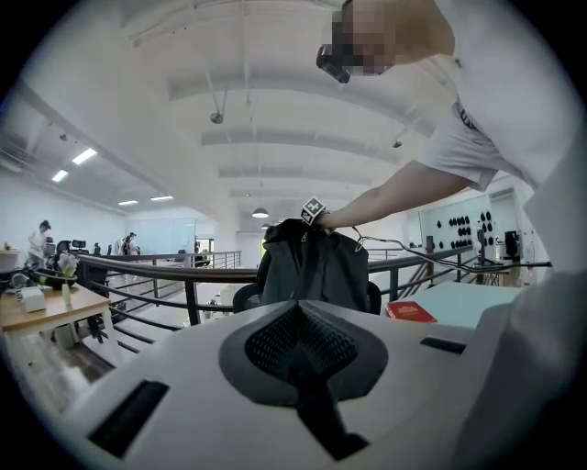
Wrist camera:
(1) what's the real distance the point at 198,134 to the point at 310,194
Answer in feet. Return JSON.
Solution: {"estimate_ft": 15.0}
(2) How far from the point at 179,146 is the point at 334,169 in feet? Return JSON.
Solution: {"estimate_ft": 14.4}
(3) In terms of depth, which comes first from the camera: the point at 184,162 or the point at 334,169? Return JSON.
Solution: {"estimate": "point at 184,162"}
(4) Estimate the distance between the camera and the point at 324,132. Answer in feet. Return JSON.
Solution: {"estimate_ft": 9.3}
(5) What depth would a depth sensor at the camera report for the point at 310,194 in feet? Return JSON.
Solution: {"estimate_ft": 19.3}
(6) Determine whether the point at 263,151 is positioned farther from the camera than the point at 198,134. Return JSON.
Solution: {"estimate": true}
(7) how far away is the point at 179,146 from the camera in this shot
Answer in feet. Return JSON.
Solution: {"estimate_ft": 6.7}
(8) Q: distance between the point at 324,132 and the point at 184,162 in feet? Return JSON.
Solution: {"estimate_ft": 10.6}
